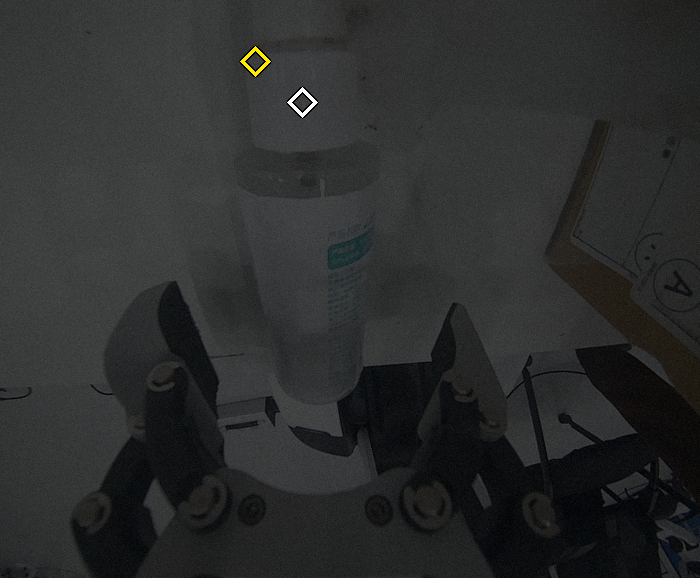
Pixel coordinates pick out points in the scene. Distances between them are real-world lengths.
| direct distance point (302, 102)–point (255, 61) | 0.5 inches |
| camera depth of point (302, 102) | 2.6 inches |
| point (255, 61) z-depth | 2.5 inches |
